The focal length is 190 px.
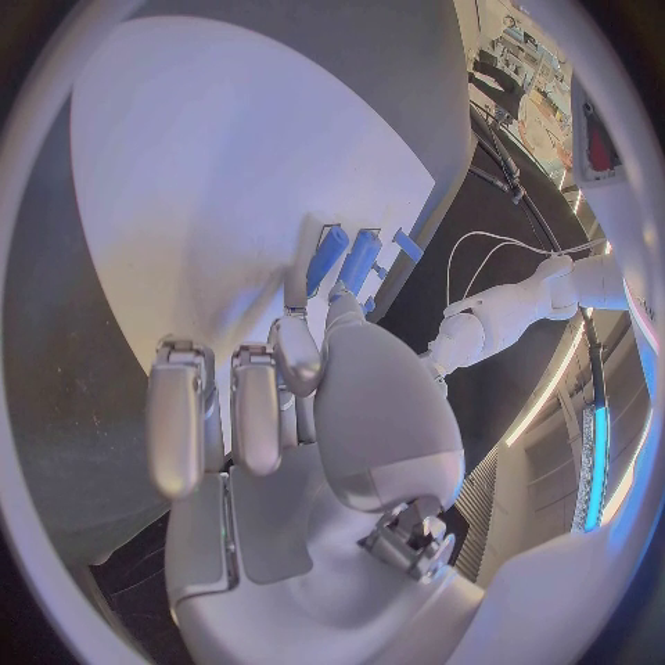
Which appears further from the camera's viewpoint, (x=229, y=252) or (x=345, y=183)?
(x=345, y=183)

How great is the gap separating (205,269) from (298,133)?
0.068 m

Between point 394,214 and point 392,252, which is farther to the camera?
point 392,252

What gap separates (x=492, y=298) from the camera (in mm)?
298

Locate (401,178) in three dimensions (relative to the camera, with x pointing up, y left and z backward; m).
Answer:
(0.129, -0.079, -0.162)

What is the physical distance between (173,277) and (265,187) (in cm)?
5.3

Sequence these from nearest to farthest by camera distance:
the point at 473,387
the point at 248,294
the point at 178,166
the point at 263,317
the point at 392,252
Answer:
the point at 178,166
the point at 248,294
the point at 263,317
the point at 392,252
the point at 473,387

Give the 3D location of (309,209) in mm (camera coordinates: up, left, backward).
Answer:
(60, 10, -106)

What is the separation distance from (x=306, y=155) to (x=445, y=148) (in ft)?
0.897

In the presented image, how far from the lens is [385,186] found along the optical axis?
0.151 meters

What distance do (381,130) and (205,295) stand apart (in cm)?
14.5

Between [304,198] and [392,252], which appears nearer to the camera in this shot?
[304,198]

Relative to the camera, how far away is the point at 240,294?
0.344 ft

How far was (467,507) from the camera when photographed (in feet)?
2.671

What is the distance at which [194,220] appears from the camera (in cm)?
6.0

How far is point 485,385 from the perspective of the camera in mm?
769

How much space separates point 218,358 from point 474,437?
1265 millimetres

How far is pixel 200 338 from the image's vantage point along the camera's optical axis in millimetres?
98

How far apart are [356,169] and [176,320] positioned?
135 mm

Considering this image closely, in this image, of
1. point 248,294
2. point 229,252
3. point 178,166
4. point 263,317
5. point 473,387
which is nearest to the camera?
point 178,166

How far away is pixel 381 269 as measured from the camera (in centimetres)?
23.3

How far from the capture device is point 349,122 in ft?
0.269

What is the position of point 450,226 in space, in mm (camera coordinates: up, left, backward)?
(312, -459, -558)
